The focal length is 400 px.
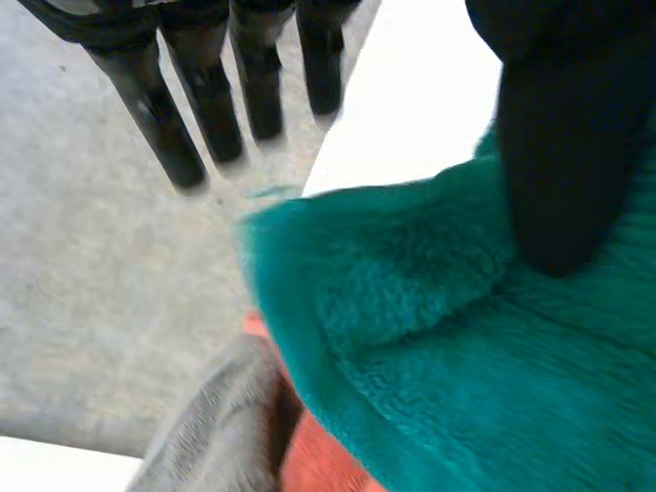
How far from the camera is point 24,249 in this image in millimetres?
471

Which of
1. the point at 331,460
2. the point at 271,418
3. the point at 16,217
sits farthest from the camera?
the point at 16,217

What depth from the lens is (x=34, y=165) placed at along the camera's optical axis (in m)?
0.463

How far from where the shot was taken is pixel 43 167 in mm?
466

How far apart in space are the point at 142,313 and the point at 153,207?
5.46 inches

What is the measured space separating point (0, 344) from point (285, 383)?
0.459 metres

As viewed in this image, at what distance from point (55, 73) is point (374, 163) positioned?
0.388m

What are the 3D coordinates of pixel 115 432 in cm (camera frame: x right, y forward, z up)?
(-28.5, 53.2, -24.4)

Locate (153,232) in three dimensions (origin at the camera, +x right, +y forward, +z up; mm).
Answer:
(-225, 515, 22)

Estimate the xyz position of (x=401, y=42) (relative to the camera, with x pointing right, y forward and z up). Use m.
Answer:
(0.075, 0.415, 0.215)

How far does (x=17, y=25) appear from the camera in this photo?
44.2 centimetres

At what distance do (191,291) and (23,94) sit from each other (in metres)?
0.296

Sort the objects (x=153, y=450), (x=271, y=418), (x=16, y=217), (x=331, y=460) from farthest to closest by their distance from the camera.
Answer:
(x=16, y=217) > (x=153, y=450) > (x=271, y=418) > (x=331, y=460)

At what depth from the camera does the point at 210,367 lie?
23.3 cm

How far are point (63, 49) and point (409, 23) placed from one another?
0.391 m

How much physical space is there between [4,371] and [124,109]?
34.9 cm

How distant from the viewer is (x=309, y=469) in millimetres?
143

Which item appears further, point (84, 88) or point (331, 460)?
point (84, 88)

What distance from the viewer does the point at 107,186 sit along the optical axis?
490 millimetres

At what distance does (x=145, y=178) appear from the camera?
0.503 meters

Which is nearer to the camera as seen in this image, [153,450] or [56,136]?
[153,450]

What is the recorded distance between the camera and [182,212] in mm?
523

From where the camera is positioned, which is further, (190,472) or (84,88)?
(84,88)
